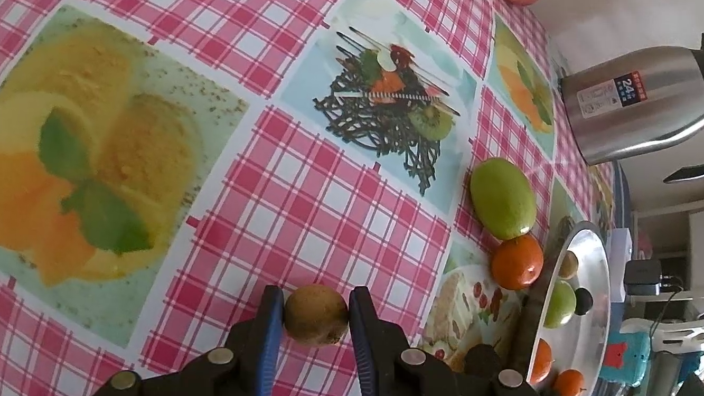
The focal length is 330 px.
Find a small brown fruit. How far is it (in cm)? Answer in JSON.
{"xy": [316, 314], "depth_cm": 11.2}
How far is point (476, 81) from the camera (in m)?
0.21
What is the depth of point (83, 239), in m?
0.10
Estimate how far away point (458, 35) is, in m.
0.21
